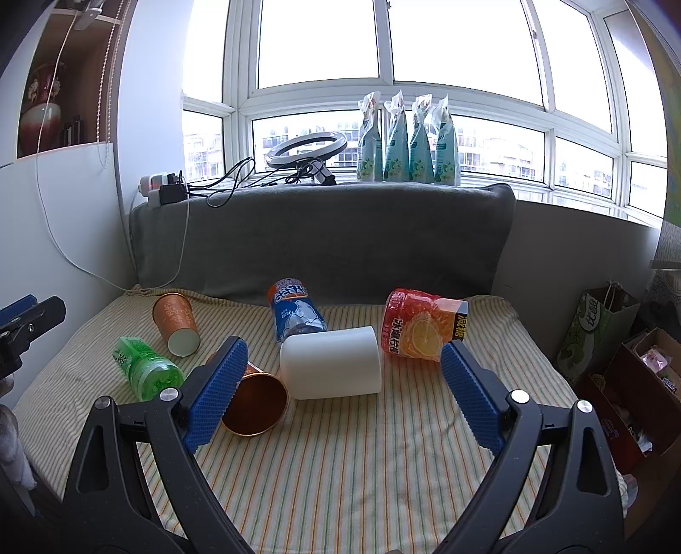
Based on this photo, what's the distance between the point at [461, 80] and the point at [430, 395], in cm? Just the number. 130.5
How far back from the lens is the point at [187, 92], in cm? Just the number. 63.4
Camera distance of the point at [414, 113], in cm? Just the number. 51.7
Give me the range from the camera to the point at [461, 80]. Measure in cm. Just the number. 90.5
